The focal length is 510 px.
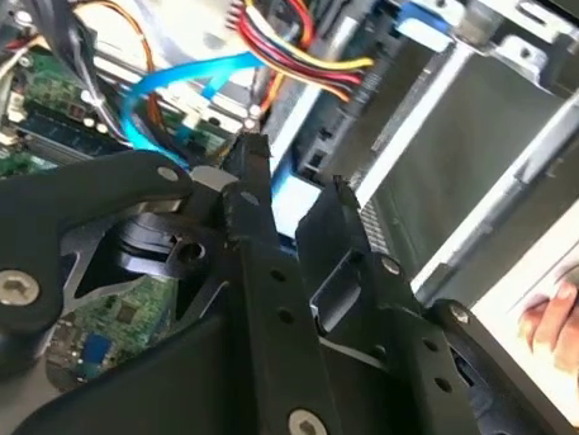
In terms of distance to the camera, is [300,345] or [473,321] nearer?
[300,345]

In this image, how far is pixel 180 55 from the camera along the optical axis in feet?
1.06

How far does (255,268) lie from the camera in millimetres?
89

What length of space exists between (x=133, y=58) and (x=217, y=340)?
283 mm

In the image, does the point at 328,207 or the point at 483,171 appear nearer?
the point at 328,207

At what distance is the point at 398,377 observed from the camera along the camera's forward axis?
8.7 centimetres

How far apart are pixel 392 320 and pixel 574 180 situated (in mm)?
125

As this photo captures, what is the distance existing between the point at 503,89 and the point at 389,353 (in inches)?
7.77

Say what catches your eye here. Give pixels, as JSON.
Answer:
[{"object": "loose blue cable", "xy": [221, 67]}]

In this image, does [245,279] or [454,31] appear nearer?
[245,279]

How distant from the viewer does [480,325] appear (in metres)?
0.12

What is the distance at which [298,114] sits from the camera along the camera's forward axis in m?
0.20

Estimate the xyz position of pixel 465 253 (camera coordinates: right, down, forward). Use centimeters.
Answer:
(7.1, 1.4, 20.7)

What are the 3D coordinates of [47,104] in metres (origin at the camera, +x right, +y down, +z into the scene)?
(-0.160, -0.075, 0.321)

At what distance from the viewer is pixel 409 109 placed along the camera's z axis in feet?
0.63

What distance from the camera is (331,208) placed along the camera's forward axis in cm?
14.5

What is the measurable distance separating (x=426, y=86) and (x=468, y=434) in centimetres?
13.8

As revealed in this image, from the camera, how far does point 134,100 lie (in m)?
0.20
